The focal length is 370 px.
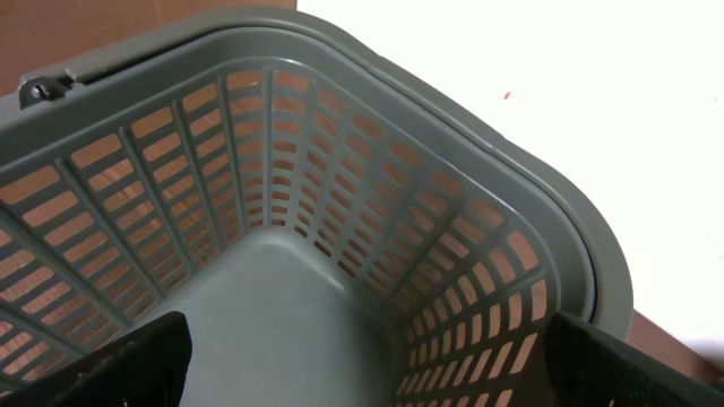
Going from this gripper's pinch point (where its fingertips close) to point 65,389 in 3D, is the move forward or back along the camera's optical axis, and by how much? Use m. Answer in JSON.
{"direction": "back", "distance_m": 0.035}

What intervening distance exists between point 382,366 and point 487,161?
257 mm

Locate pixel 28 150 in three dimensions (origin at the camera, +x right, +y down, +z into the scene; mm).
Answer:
(-157, -25, 171)

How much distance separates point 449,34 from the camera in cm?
45.3

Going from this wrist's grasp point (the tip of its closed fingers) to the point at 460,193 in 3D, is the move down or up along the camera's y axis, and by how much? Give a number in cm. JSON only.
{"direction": "up", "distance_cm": 4.0}

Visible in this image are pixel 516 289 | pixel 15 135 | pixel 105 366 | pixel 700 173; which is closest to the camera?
pixel 105 366

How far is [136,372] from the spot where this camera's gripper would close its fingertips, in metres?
0.050

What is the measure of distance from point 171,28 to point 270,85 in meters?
0.068

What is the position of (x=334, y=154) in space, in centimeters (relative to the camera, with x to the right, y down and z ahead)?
(-2.2, -3.8, 27.7)

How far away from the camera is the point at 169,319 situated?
0.089 meters

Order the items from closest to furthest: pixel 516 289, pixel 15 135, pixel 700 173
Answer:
pixel 15 135
pixel 516 289
pixel 700 173

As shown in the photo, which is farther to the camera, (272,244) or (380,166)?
(272,244)

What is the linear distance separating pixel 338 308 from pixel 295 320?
4.6 centimetres

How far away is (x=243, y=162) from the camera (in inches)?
12.22

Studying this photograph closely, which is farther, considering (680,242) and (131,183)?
(680,242)

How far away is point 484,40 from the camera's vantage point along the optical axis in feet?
1.415

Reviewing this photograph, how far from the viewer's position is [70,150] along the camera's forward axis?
186 millimetres

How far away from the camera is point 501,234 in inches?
8.70

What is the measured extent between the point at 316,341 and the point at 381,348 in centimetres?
6.8

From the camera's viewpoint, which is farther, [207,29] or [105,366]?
[207,29]

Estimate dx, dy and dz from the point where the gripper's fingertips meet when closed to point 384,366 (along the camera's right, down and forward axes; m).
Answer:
(0.021, 0.130, 0.273)

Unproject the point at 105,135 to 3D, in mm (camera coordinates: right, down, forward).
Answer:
(-139, -37, 195)

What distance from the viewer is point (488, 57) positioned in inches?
17.36

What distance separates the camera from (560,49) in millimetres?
387

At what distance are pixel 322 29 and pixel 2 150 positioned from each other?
166 mm

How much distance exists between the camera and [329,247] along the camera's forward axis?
1.236 ft

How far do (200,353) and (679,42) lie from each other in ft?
1.707
